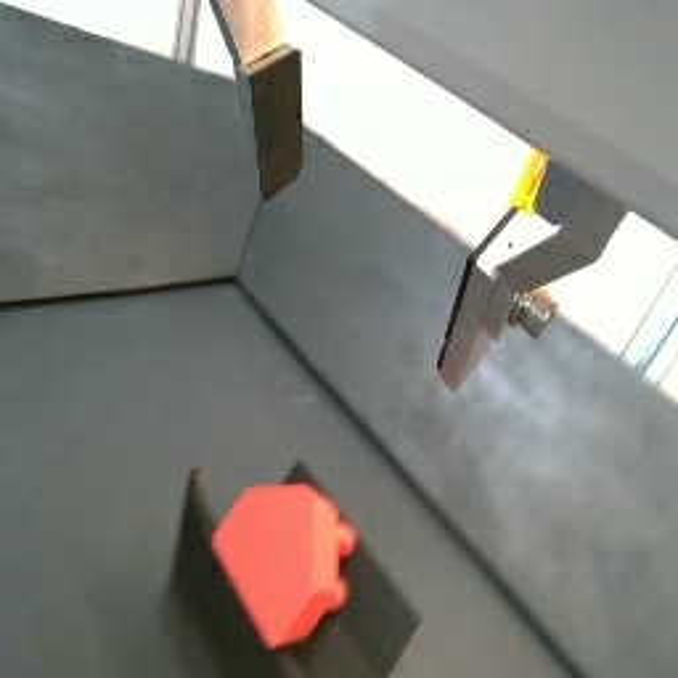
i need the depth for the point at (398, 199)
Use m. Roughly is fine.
Roughly 0.52 m
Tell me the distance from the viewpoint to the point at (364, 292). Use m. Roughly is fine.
Roughly 0.48 m
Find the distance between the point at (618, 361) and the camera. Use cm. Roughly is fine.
Roughly 40 cm
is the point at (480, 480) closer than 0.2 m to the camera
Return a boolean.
False
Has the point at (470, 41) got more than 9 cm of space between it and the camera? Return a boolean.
False
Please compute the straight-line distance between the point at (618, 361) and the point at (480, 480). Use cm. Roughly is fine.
Roughly 16 cm
